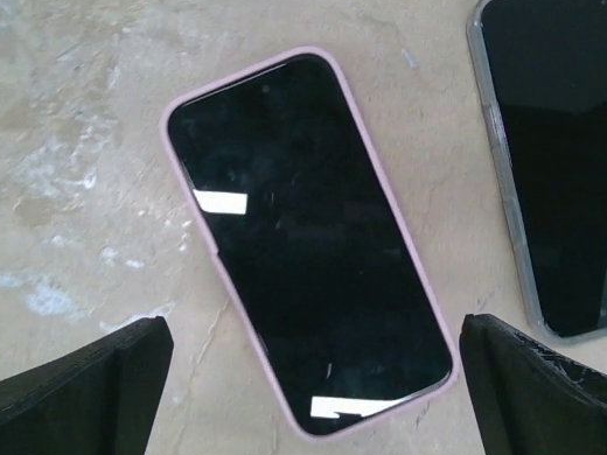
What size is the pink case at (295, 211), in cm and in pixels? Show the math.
Real span ~ 14.8 cm
Endpoints: (238, 73), (381, 415)
Span in the image = sqrt((381 - 238)**2 + (415 - 73)**2) = 371 px
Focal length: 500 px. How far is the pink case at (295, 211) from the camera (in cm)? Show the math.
Distance from the camera = focal length * real span / span in the image = 500 * 14.8 / 371 = 19.9 cm
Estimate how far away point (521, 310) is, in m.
0.221
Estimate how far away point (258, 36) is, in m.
0.203
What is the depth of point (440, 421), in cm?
22.1
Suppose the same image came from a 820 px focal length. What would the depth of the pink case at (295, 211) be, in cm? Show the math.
Distance from the camera = focal length * real span / span in the image = 820 * 14.8 / 371 = 32.7 cm
